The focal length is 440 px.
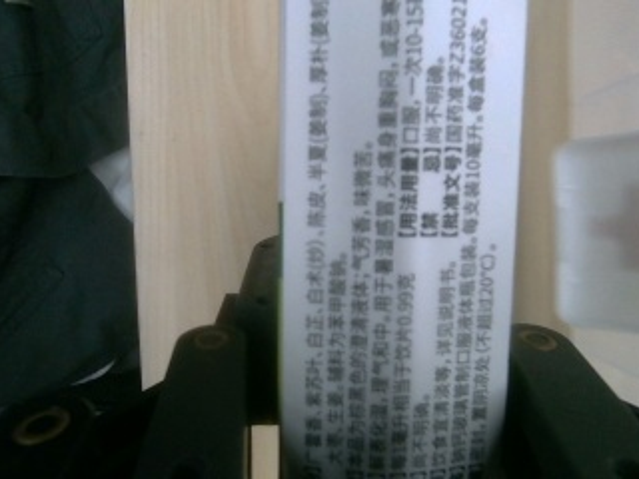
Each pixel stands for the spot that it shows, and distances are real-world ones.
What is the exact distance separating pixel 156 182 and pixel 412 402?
0.589ft

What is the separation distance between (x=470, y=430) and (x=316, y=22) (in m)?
0.062

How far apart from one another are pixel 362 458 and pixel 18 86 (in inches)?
11.12

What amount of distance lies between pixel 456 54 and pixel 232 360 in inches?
2.15

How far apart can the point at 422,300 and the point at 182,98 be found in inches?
7.17

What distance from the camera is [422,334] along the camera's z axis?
62mm

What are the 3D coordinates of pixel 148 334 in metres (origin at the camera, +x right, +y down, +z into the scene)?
(-0.085, 0.047, 0.214)

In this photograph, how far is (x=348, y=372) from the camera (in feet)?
0.205

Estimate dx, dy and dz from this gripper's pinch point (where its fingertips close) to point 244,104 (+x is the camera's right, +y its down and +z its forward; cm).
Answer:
(-4.2, -7.2, 9.6)

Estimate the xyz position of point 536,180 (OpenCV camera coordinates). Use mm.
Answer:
(109, -30, 222)

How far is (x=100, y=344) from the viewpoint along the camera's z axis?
30.7 cm

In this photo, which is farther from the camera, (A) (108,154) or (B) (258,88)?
(A) (108,154)

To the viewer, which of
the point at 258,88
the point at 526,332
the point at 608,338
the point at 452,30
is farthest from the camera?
the point at 608,338

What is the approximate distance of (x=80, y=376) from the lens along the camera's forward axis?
30.7 cm

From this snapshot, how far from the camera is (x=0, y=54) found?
9.49 inches

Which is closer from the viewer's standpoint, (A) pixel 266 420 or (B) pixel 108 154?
(A) pixel 266 420

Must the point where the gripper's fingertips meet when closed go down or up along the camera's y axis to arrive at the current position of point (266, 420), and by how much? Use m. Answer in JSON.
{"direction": "down", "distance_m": 0.023}

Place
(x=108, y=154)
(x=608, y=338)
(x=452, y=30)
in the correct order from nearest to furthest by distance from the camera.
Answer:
(x=452, y=30) < (x=608, y=338) < (x=108, y=154)

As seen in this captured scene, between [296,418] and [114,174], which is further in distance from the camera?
[114,174]

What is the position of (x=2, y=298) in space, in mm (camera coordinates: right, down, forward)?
(-207, 39, 276)

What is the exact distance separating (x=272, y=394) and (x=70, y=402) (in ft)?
0.100

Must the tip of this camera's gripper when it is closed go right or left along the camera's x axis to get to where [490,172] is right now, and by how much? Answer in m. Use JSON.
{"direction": "right", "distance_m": 0.017}

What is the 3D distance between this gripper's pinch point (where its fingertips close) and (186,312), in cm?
12.9

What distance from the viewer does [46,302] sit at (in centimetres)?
28.8

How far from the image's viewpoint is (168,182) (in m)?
0.209

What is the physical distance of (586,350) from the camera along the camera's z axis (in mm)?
232

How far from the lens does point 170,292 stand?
214mm
